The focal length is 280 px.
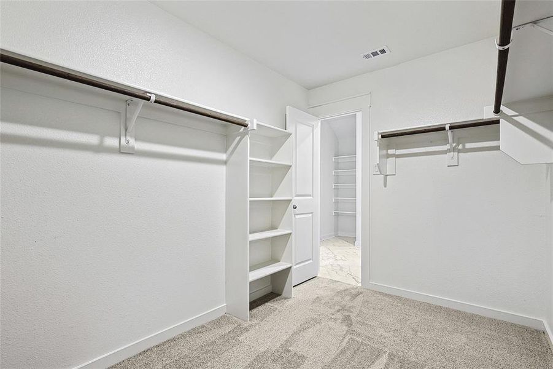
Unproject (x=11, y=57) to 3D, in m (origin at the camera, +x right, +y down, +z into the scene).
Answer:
(-1.12, -0.54, 1.17)

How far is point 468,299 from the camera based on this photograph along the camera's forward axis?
2496mm

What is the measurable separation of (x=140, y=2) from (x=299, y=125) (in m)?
1.87

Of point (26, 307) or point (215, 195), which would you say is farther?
point (215, 195)

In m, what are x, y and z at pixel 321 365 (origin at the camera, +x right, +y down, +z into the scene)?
(0.28, 1.12, 1.73)

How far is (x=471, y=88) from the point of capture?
8.17 ft

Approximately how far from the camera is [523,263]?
2.26m

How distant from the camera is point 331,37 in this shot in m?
2.39

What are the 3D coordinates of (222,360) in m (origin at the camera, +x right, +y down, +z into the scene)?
(-0.34, 1.11, 1.76)

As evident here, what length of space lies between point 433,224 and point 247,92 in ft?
7.31

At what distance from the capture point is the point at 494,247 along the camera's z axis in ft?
7.79

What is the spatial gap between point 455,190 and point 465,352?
134 cm

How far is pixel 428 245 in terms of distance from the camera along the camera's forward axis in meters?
2.71

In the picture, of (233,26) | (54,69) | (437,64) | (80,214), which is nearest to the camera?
(54,69)

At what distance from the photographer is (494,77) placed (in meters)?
2.39

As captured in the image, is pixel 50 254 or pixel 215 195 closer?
pixel 50 254

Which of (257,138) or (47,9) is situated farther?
(257,138)

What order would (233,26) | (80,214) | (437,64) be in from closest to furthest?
1. (80,214)
2. (233,26)
3. (437,64)

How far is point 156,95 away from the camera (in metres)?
1.72

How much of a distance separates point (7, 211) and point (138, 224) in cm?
65

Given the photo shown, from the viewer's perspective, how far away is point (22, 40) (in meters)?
1.45

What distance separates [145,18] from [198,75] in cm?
51

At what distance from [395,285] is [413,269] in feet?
0.89
